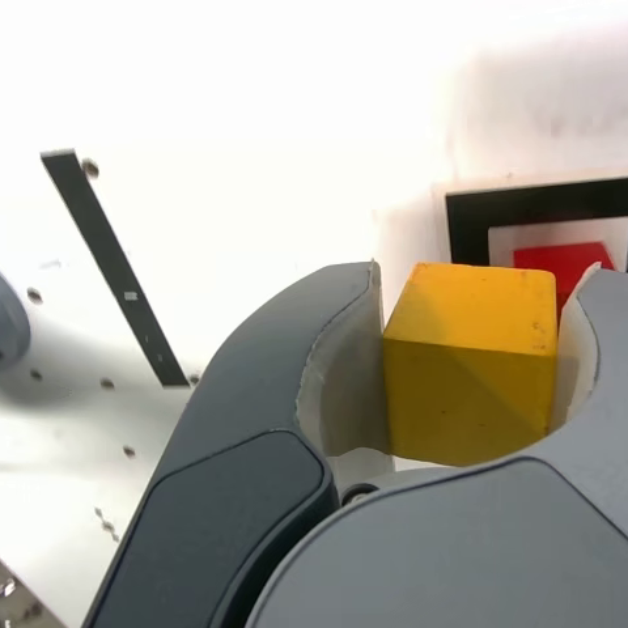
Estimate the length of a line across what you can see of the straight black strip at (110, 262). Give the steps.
True size ≈ 14.6 cm
Opposite edges: (56, 153), (172, 384)
Size in the image = √((172 - 56)² + (384 - 153)²) = 258 px
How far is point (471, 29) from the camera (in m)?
0.19
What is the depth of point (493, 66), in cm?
19.4
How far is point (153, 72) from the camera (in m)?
0.21
